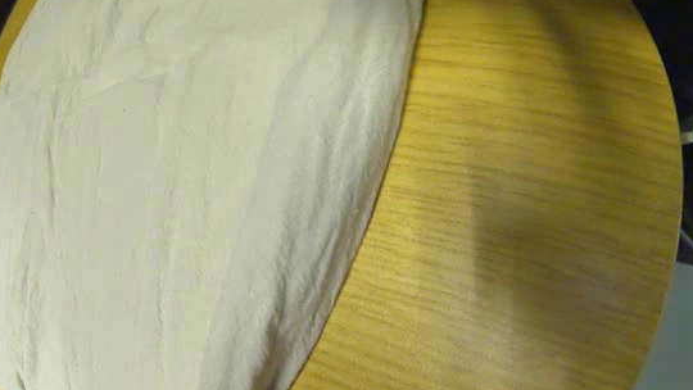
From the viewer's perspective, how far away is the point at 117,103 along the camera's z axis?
0.560ft

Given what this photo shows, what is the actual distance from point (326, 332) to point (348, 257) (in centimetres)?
2.4

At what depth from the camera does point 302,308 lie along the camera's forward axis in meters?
0.11

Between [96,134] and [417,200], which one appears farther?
[96,134]

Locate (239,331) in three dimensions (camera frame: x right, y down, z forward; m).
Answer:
(-0.030, 0.044, 0.108)

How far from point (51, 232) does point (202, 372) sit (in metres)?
0.14

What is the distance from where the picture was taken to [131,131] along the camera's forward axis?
161 millimetres

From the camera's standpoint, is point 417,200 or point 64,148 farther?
point 64,148

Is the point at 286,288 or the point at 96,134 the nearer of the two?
the point at 286,288

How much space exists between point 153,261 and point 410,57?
119 mm

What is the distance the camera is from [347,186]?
108 mm

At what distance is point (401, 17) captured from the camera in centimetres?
10.8

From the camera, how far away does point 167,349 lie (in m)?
0.13

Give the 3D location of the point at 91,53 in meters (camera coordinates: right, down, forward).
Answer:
(-0.136, -0.108, 0.200)

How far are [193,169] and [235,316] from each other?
0.203 ft

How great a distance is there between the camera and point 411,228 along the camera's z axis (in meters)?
0.10

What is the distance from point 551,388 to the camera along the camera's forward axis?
78mm

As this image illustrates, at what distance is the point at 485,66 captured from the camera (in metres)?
0.10

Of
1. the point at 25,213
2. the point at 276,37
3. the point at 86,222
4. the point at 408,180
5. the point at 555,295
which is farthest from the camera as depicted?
the point at 25,213

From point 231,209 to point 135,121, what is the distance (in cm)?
7.7

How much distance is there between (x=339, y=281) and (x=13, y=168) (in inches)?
10.79

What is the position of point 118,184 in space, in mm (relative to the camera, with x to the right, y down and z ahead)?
(-95, -10, 158)

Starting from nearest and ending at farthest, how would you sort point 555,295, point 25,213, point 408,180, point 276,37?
point 555,295 → point 408,180 → point 276,37 → point 25,213
